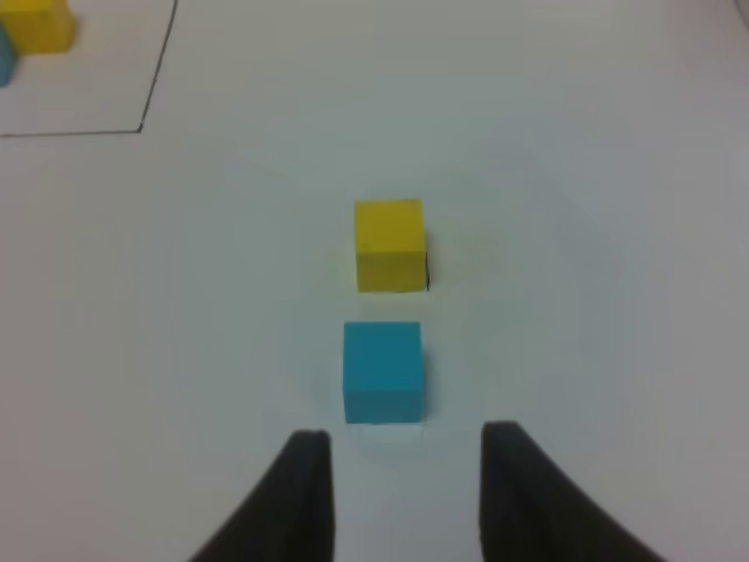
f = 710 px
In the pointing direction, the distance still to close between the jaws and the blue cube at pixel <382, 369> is 22.0 centimetres.
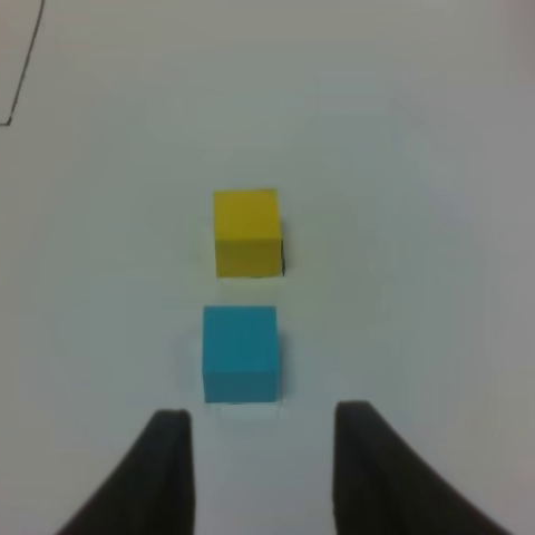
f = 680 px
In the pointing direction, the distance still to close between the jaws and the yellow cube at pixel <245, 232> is 28.9 centimetres.
